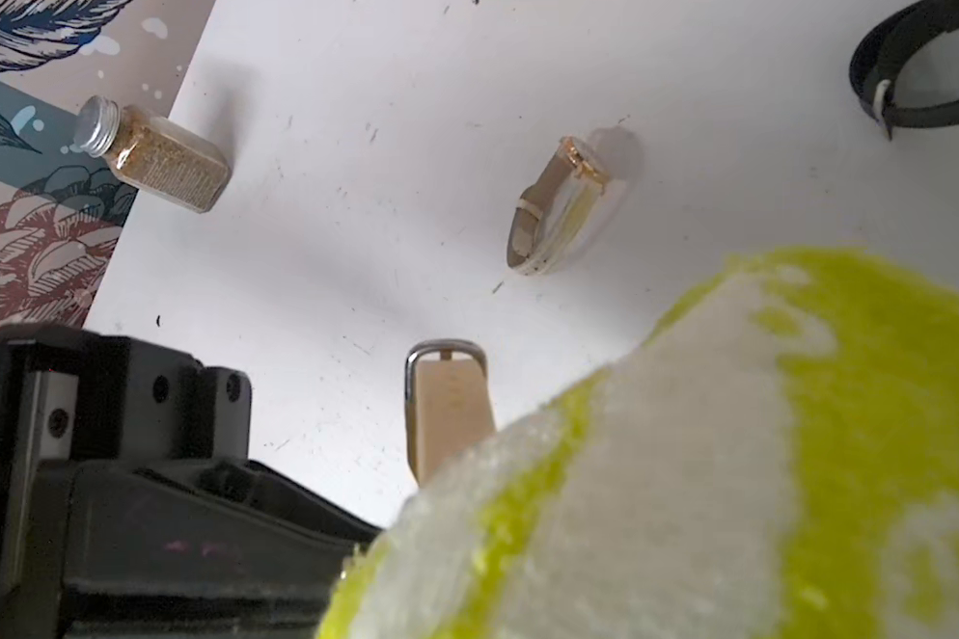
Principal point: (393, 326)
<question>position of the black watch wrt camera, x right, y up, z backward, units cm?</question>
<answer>(23.8, 10.8, -27.8)</answer>
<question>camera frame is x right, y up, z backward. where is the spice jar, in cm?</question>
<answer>(-19.2, 12.3, -52.2)</answer>
